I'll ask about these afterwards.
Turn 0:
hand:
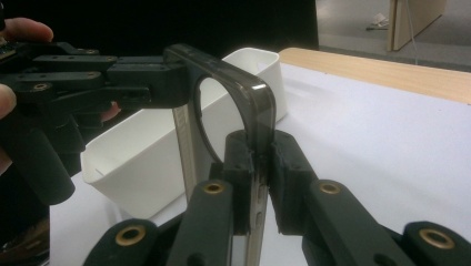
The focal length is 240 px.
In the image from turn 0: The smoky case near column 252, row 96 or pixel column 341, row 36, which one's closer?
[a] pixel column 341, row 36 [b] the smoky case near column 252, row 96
[b] the smoky case near column 252, row 96

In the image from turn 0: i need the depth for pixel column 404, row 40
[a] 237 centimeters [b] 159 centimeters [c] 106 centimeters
[b] 159 centimeters

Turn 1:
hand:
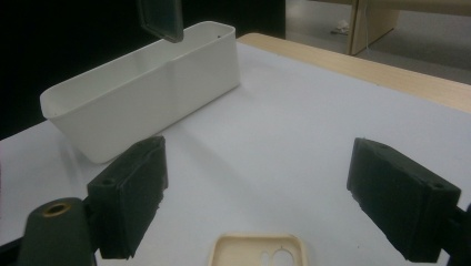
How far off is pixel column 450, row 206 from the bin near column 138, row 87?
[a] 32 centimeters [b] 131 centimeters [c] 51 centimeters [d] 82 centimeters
[a] 32 centimeters

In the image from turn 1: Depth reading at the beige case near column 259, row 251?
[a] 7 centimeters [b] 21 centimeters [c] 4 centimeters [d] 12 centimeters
[b] 21 centimeters

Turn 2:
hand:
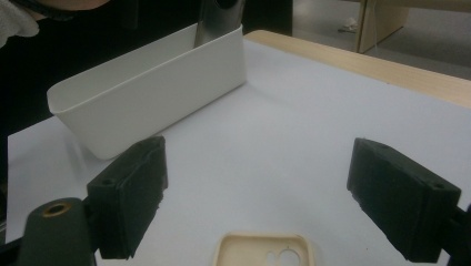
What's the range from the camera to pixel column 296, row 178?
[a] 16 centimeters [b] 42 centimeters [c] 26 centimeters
[c] 26 centimeters

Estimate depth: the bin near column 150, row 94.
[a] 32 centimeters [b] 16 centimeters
[a] 32 centimeters

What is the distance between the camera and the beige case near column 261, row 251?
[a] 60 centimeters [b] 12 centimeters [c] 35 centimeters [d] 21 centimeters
[d] 21 centimeters

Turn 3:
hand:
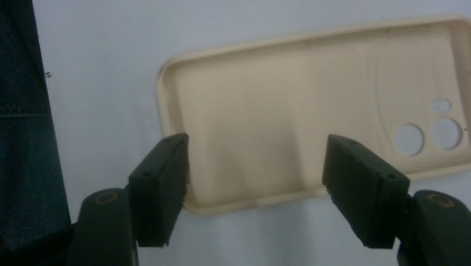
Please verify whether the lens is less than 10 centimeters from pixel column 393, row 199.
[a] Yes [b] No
[a] Yes

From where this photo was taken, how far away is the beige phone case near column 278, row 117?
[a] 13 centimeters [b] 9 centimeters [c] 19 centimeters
[a] 13 centimeters

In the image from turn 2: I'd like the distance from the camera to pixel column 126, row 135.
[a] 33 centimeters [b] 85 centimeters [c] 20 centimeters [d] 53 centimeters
[a] 33 centimeters

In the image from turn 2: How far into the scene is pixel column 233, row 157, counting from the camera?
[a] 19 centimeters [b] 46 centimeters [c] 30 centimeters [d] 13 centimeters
[c] 30 centimeters

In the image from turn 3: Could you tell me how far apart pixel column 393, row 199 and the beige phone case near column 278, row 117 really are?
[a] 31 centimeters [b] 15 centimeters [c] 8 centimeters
[c] 8 centimeters

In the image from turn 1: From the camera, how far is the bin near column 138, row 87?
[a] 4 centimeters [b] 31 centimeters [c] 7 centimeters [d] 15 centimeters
[b] 31 centimeters

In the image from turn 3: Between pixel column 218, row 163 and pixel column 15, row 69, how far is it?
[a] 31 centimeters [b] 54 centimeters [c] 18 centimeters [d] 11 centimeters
[c] 18 centimeters

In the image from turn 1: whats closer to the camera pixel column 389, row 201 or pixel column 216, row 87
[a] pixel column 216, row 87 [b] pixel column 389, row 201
[b] pixel column 389, row 201

